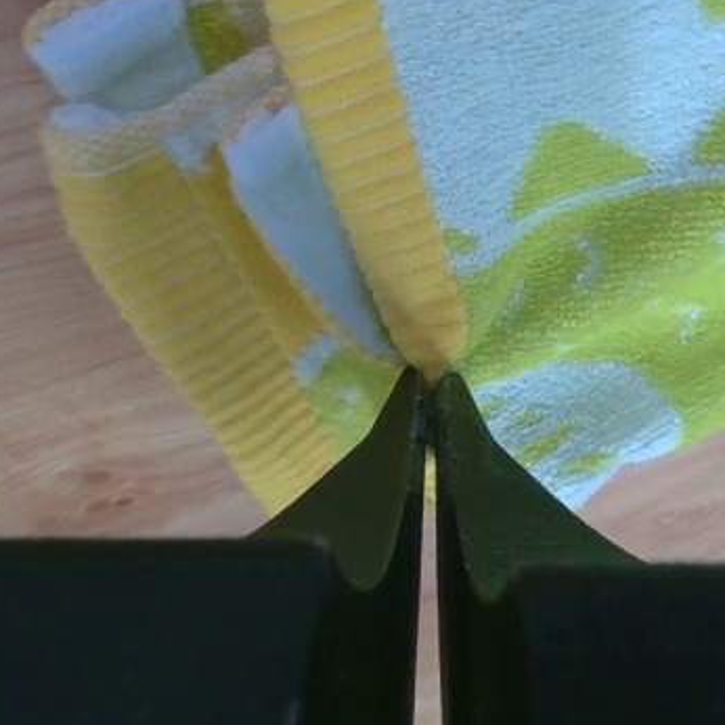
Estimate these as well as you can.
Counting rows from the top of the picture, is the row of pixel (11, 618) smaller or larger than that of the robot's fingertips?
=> larger
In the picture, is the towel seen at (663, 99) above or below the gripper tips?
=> above
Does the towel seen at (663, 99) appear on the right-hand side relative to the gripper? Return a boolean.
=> true
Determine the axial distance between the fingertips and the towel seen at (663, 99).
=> approximately 2.3 centimeters
